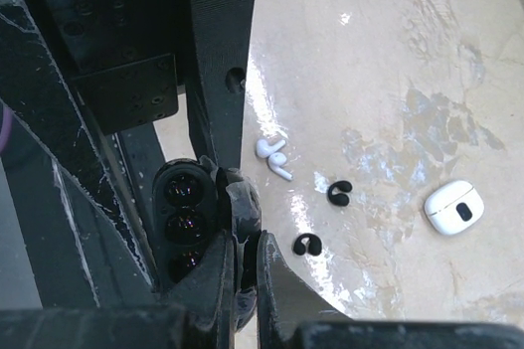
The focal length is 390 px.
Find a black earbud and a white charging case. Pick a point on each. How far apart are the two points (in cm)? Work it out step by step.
Black earbud: at (314, 247), depth ≈ 37.8 cm
White charging case: at (453, 209), depth ≈ 37.2 cm
Gap in the image plane ≈ 13.8 cm
Depth gap = 37.8 - 37.2 = 0.6 cm
Total distance = sqrt(gap in the image plane^2 + depth gap^2) = sqrt(13.8^2 + 0.6^2) = 13.8 cm
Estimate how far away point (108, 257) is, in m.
0.372
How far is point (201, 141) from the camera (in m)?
0.154
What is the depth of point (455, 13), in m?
0.421
